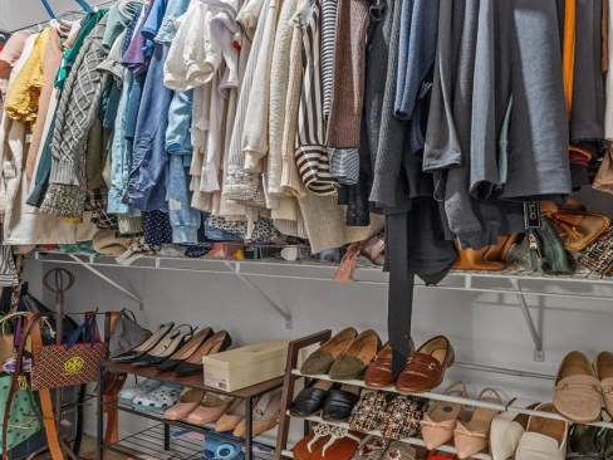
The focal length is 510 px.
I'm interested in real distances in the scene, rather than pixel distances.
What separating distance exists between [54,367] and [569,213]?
82.9 inches

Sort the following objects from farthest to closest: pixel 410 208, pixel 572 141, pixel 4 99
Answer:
pixel 4 99
pixel 410 208
pixel 572 141

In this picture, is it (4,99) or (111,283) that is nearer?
(4,99)

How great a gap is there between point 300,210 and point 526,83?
2.14 ft

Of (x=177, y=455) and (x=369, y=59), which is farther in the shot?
(x=177, y=455)

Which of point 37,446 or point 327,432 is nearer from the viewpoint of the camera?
point 327,432

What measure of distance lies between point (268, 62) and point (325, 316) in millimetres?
1133

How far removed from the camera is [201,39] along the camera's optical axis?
1374 mm

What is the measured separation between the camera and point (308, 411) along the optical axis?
1.66 m

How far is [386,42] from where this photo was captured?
1.12 metres

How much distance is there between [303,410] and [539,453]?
719mm

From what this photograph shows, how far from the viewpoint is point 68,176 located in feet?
5.39

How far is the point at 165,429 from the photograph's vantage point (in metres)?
2.49

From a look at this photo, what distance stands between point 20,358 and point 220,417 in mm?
1023

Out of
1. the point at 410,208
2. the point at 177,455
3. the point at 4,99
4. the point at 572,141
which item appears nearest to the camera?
the point at 572,141

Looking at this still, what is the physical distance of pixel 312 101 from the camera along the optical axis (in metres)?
1.21

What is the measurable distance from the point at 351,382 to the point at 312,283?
629mm

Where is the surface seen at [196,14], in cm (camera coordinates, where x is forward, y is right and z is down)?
(141, -29, -58)

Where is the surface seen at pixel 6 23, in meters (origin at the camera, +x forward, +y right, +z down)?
(2.69, -1.49, -1.03)

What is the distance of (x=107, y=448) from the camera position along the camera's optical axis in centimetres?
212

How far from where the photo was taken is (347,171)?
1119 millimetres

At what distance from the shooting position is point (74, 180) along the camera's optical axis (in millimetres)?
1647

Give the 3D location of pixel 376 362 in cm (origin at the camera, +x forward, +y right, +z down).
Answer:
(159, 22, 41)
